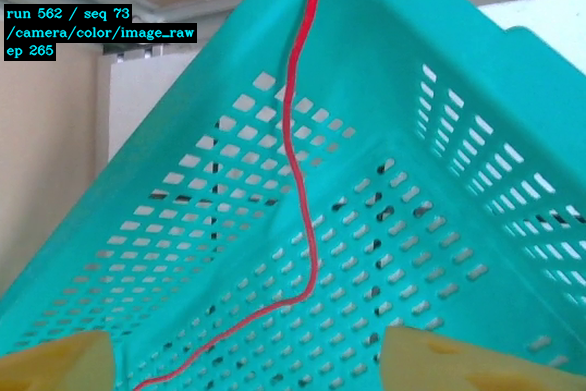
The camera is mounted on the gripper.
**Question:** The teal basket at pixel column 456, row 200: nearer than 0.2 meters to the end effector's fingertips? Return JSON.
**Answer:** {"answer": true}

